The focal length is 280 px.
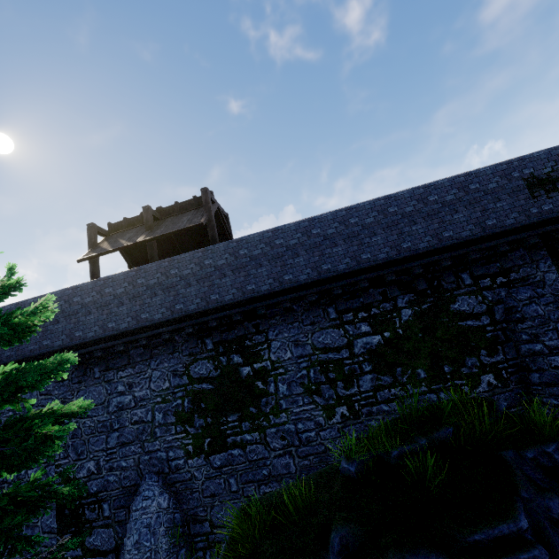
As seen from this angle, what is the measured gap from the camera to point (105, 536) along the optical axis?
10455 millimetres

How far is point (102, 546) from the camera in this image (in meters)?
10.4

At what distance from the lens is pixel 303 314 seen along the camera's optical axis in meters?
11.0

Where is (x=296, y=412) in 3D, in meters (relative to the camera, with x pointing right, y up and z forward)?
(0.62, -4.80, 10.27)

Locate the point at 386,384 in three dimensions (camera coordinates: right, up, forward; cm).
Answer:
(379, -371, 998)

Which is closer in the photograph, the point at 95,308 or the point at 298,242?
the point at 298,242

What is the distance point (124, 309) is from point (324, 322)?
26.8 ft

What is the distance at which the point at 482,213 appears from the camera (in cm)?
1019

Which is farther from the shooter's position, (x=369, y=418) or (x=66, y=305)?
(x=66, y=305)

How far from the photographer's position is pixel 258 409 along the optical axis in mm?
10507

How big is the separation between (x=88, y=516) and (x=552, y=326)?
1745cm

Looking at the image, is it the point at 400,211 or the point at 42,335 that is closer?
the point at 400,211

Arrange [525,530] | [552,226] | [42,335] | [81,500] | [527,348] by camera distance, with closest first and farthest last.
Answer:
[525,530] < [527,348] < [552,226] < [81,500] < [42,335]

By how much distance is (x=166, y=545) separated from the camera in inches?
368

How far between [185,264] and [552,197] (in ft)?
45.2

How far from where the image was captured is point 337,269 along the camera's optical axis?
34.8 feet

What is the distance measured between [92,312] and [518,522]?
14.0m

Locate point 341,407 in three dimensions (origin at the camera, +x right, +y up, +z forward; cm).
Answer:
(221, -452, 1007)

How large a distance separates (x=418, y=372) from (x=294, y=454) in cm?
522

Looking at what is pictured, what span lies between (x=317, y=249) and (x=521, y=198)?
7427mm

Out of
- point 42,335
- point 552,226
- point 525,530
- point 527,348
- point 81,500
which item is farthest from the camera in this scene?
point 42,335

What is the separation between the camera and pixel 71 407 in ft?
17.9

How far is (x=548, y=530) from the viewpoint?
449 cm
